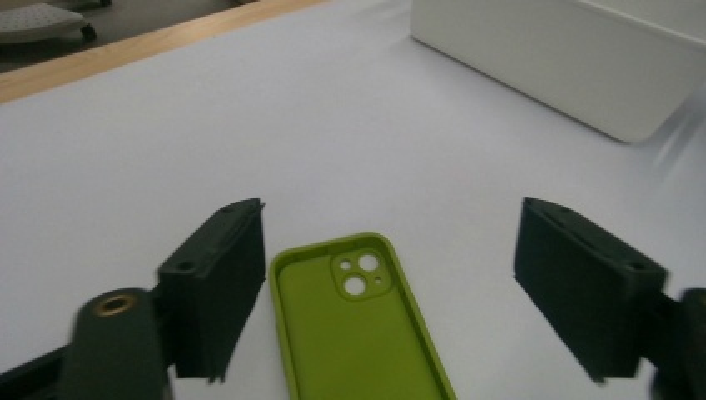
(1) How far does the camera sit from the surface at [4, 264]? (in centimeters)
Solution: 21.5
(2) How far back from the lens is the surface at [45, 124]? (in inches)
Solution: 11.7
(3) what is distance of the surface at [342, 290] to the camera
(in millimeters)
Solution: 214
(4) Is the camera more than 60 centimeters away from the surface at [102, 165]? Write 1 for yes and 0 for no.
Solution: 0
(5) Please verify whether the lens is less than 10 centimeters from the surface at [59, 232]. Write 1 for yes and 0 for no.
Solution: 0
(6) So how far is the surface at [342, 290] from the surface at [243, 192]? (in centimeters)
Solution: 10.4
